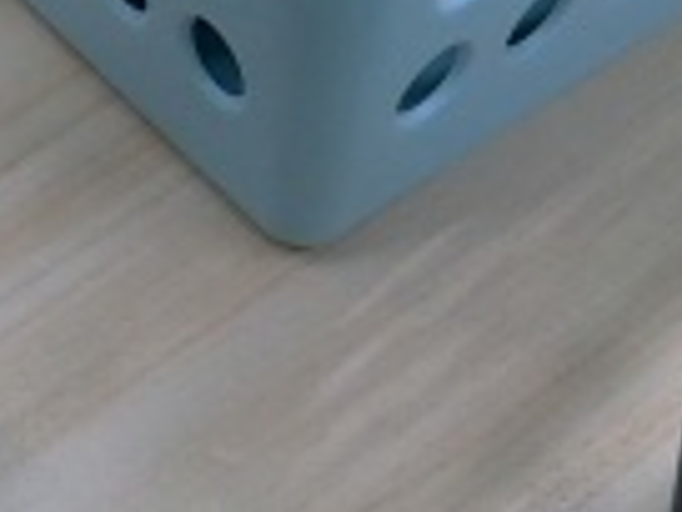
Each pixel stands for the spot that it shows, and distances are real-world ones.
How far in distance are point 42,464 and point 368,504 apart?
44 mm

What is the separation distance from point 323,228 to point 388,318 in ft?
0.053

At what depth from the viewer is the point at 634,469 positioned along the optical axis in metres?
0.152

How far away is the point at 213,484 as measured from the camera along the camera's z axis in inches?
5.60

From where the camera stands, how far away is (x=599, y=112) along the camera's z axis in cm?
18.7

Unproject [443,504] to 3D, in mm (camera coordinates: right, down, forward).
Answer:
(13, 33, 145)

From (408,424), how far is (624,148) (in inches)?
2.44

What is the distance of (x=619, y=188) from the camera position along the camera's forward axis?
0.587 feet

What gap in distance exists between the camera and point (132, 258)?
0.160m

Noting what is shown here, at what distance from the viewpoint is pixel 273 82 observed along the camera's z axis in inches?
5.28

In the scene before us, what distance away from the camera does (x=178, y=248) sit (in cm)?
16.2

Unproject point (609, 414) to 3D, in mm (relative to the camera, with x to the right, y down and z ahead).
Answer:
(36, 22, 157)

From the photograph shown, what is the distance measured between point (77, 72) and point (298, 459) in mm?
76

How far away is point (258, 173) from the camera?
15.2 cm

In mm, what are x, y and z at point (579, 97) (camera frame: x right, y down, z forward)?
(37, -25, 188)

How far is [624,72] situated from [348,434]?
0.082m

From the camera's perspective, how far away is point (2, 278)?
0.507 feet
